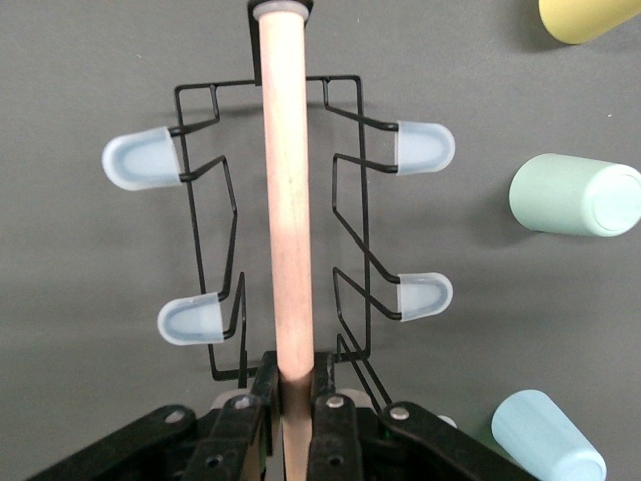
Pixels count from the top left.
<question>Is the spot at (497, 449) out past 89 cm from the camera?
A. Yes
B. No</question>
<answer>B</answer>
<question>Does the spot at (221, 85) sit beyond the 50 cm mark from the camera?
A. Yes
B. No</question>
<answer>B</answer>
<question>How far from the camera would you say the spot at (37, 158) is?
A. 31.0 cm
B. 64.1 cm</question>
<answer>A</answer>
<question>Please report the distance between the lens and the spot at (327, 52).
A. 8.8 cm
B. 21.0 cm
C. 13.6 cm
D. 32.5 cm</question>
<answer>D</answer>
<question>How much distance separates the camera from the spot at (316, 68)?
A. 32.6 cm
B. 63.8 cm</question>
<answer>A</answer>
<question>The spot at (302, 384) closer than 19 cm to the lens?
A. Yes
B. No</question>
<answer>A</answer>
